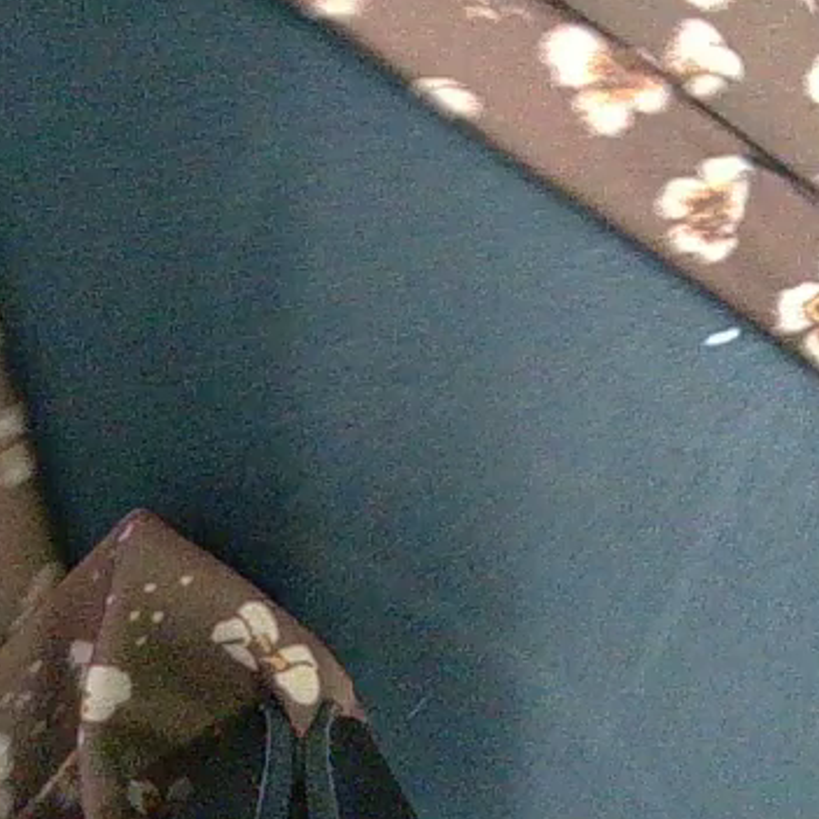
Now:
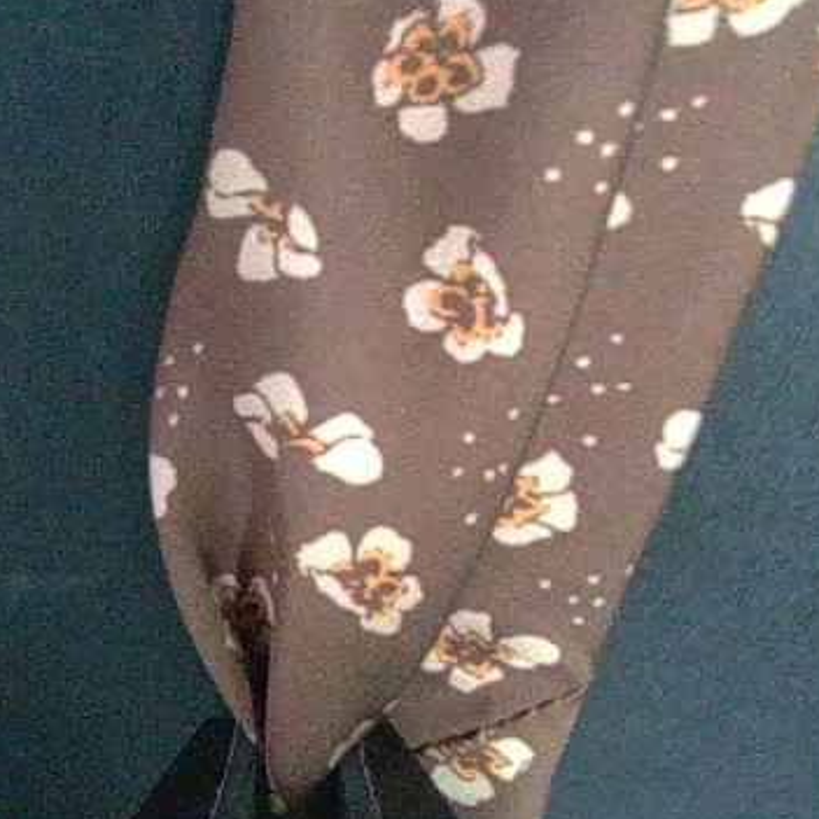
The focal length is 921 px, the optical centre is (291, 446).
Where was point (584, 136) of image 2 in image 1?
out of view
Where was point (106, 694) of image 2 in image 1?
out of view
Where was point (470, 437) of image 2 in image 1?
out of view
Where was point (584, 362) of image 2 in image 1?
out of view
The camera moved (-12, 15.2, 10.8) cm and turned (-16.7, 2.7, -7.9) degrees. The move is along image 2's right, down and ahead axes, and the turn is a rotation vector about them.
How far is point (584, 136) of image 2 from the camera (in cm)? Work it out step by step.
In image 1: out of view, so can't triangulate
Depth ~ 6.8 cm
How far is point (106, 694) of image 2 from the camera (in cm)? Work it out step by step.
In image 1: out of view, so can't triangulate
Depth ~ 10.9 cm
